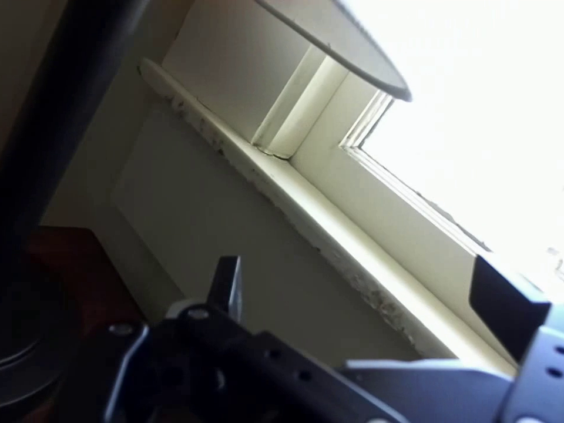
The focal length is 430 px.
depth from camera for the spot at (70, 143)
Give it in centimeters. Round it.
23
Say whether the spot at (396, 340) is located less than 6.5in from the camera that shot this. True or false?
False
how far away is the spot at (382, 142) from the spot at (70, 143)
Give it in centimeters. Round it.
28
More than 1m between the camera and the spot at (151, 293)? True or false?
False
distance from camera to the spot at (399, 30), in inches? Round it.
16
